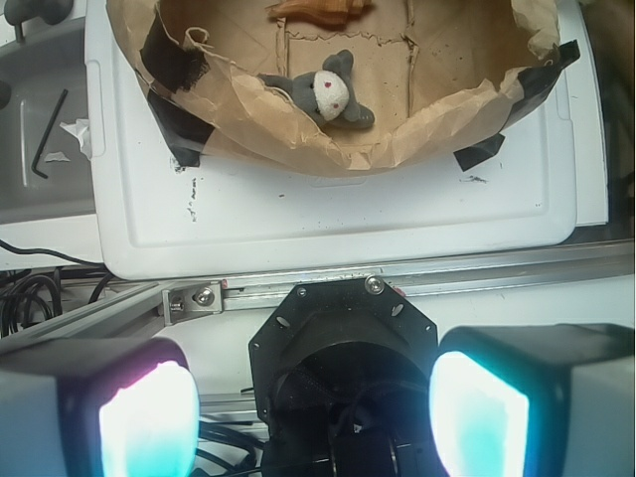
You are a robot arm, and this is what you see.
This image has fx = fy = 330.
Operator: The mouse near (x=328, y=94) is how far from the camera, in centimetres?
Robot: I'd estimate 22.7 cm.
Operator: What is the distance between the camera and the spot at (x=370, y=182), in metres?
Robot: That's 0.262 m.
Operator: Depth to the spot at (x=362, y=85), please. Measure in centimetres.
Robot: Maybe 25.8 cm.
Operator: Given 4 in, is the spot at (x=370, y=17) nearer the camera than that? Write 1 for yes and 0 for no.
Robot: 0
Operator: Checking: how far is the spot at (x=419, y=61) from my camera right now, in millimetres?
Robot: The camera is 254 mm from the spot at (x=419, y=61).
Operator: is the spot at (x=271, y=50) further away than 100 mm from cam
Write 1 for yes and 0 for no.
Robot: 1
